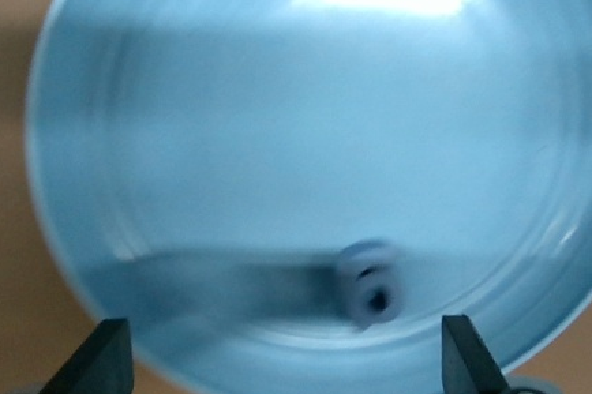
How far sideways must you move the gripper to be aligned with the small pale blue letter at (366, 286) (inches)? 1.1 in right
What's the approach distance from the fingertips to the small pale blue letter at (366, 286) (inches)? 1.0 in
